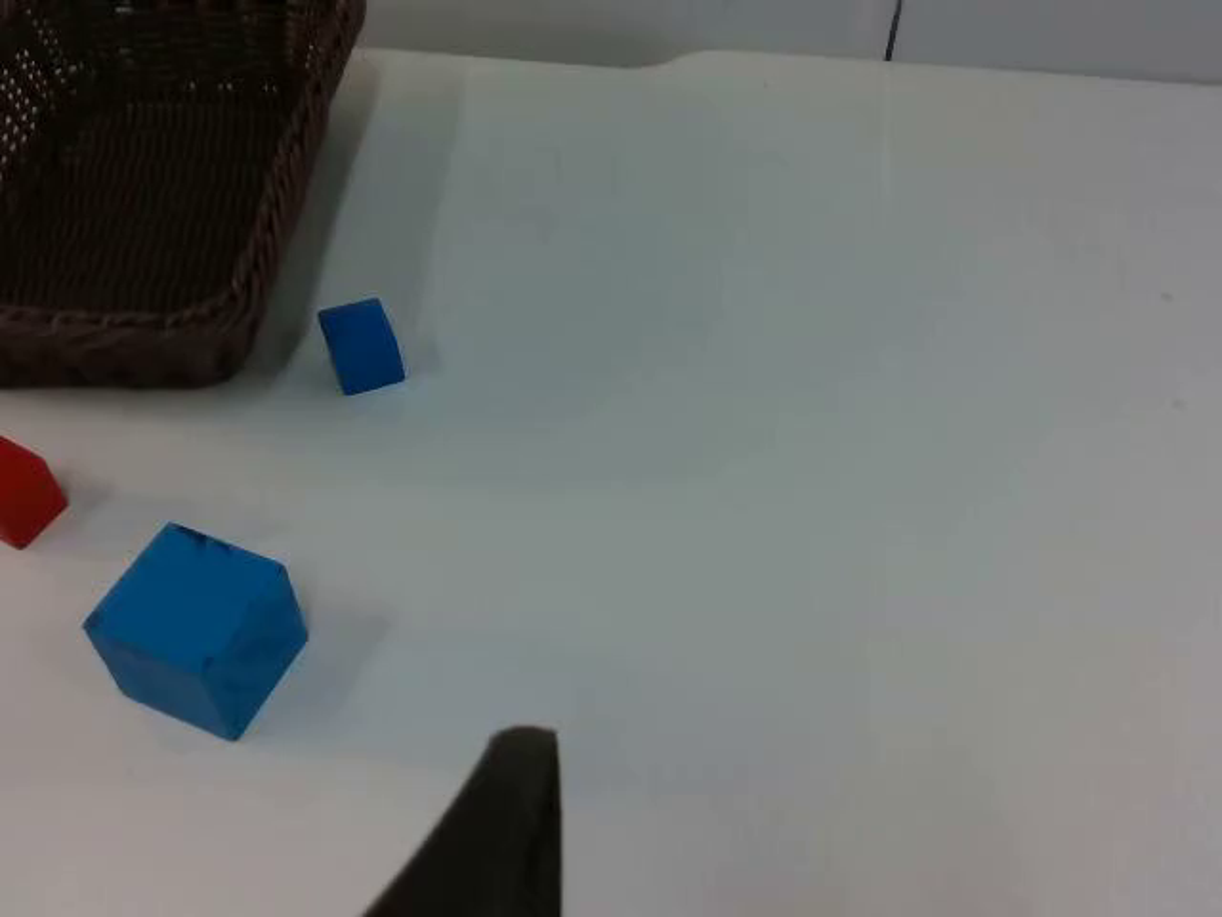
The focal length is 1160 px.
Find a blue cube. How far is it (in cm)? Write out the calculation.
Position in the image: (197, 631)
Edges: (124, 574), (277, 680)
Span in the image = sqrt((277 - 124)^2 + (680 - 574)^2) = 186 px
Real span: about 6.5 cm
Depth = focal length * real span / span in the image = 1160 * 6.5 / 186 = 40.5 cm
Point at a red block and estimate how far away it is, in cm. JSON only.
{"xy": [31, 497], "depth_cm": 46.9}
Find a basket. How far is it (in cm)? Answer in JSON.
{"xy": [163, 125], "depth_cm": 65.9}
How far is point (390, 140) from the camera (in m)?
0.658
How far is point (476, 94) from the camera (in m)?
0.689
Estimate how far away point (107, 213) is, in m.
0.607
